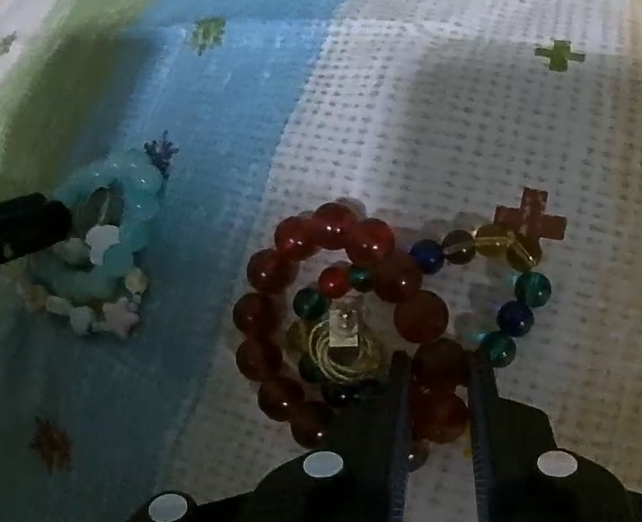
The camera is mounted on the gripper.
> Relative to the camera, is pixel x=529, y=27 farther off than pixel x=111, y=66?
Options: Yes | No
No
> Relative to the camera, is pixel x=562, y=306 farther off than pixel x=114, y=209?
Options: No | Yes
No
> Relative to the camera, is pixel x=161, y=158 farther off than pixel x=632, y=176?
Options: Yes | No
Yes
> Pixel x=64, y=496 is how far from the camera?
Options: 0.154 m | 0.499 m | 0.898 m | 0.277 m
0.154 m
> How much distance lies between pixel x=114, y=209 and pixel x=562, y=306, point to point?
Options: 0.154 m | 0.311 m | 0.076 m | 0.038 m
0.154 m
